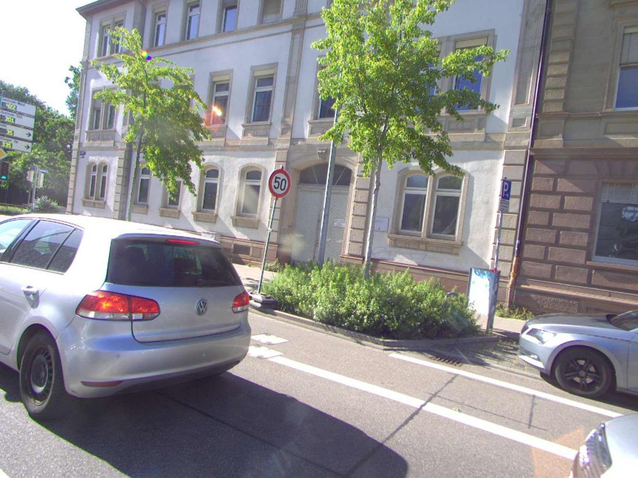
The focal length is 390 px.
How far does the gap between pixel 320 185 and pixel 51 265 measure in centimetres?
1176

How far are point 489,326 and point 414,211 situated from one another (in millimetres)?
4562

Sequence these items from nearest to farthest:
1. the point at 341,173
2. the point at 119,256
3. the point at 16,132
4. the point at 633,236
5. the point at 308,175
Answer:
the point at 119,256 → the point at 633,236 → the point at 341,173 → the point at 308,175 → the point at 16,132

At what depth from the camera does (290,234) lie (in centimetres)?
1507

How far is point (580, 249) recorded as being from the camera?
9545 millimetres

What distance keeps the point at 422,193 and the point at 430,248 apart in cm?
172

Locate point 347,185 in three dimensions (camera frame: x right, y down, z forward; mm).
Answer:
(1037, -1845, 14083)

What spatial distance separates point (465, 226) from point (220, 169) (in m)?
10.4

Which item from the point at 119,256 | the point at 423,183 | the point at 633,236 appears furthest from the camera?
the point at 423,183

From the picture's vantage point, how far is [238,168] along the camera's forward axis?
16.4m

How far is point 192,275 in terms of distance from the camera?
10.3 feet

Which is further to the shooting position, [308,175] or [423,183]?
[308,175]

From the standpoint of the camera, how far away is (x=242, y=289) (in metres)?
3.81

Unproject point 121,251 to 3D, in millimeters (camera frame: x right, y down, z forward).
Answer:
(-1450, 87, 2964)

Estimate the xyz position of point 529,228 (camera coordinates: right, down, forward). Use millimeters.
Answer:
(5593, -258, 10202)

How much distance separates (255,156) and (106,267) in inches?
528

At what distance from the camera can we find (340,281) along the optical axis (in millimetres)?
7876

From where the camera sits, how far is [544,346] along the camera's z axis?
5.46 metres

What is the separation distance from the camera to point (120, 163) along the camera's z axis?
20.5 m

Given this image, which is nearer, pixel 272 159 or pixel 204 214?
pixel 272 159

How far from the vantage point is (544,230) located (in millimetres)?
9987

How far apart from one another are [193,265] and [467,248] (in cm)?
945

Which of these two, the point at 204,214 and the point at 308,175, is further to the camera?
the point at 204,214
